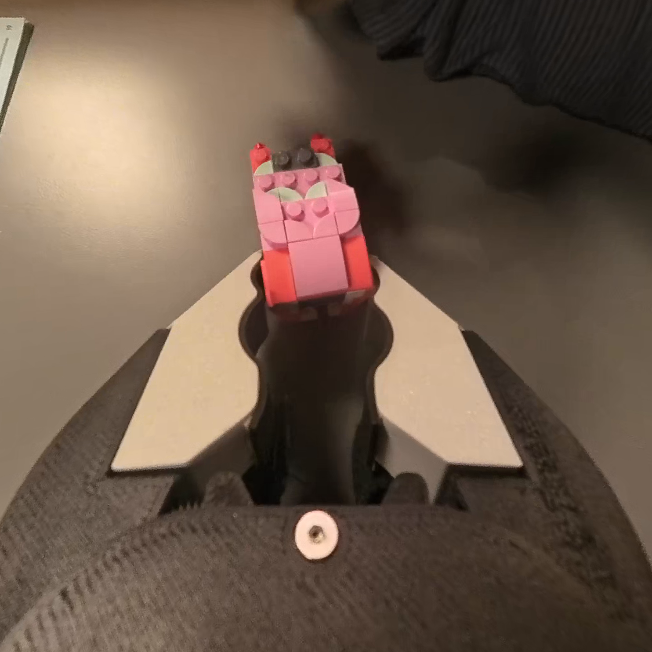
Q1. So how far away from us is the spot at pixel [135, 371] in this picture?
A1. 0.08 m

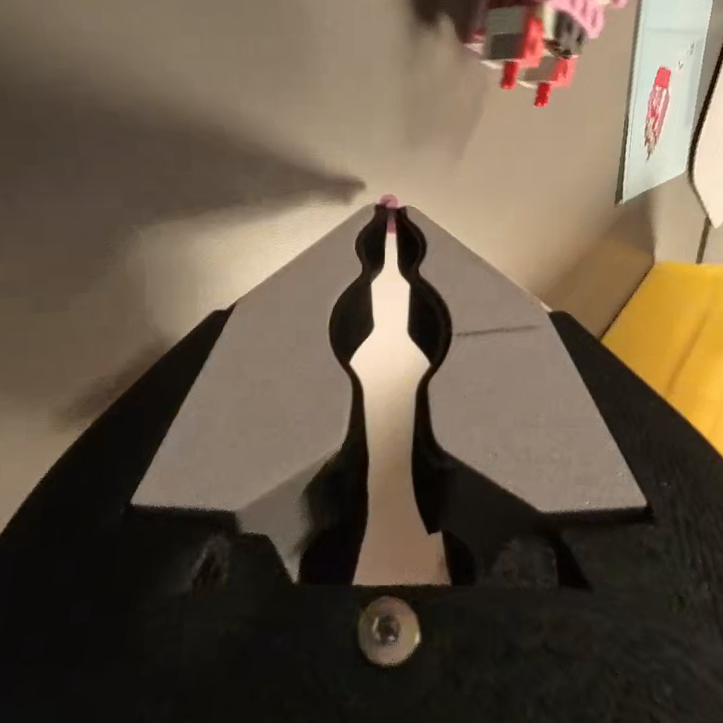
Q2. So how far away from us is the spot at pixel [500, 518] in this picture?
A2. 0.07 m

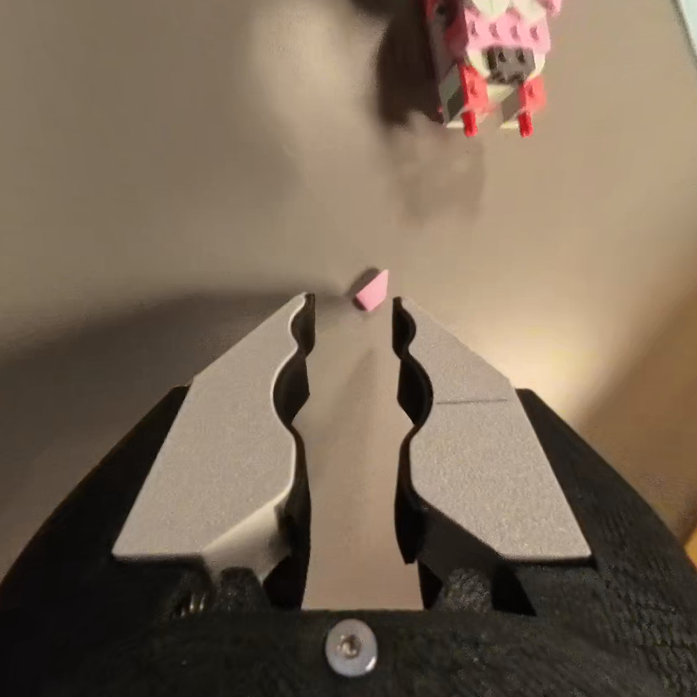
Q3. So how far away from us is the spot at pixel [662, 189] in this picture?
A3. 0.21 m

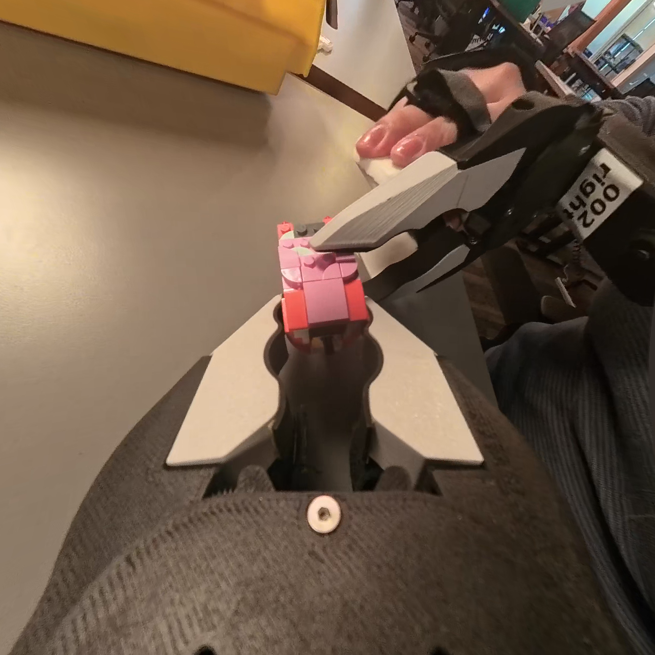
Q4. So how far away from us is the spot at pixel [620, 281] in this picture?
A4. 0.15 m

